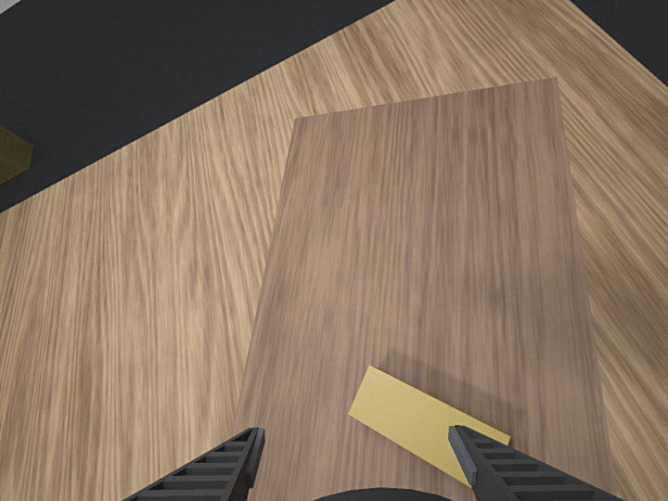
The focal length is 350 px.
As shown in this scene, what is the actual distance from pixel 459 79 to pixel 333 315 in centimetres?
29.4

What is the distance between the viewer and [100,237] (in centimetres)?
48.7

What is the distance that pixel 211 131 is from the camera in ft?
1.624

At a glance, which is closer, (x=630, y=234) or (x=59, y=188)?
(x=630, y=234)

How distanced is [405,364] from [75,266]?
0.462 metres

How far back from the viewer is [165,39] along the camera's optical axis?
218.4cm

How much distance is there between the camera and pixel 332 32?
5.489ft

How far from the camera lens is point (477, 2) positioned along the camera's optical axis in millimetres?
423

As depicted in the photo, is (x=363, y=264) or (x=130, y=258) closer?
(x=363, y=264)

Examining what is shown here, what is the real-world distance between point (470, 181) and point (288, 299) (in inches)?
8.40

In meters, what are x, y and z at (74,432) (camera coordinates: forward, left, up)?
(0.377, 0.280, -0.197)

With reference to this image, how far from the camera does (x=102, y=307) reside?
43.4cm

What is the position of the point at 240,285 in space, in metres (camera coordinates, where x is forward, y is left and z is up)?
(0.379, 0.101, -0.038)

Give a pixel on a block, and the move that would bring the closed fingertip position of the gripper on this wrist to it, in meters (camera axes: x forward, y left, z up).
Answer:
(415, 419), offset (0.110, -0.049, -0.048)

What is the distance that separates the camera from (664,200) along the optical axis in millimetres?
277

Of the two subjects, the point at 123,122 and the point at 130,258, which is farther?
the point at 123,122

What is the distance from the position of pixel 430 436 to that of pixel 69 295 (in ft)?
1.566

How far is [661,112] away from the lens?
0.303m
